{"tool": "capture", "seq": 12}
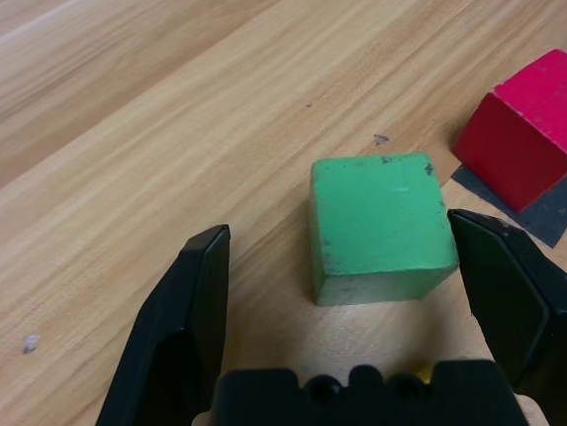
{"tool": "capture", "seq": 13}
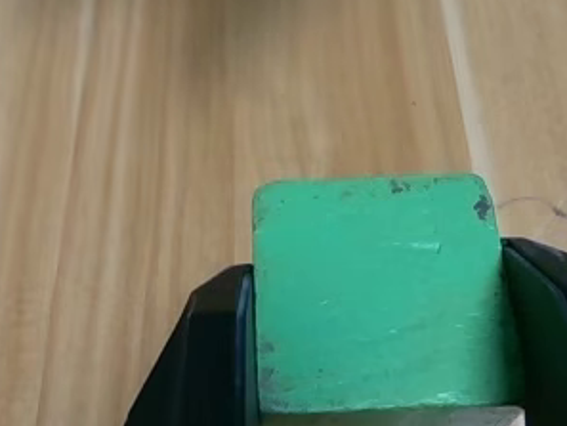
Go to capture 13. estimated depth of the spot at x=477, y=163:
26 cm
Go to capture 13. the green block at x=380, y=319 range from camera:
12 cm
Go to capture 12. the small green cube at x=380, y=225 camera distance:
12 cm
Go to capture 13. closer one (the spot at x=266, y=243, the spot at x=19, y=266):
the spot at x=266, y=243
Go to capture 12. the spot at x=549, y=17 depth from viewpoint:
22 cm
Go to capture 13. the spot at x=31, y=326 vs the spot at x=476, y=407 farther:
the spot at x=31, y=326
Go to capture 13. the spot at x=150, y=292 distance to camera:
23 cm
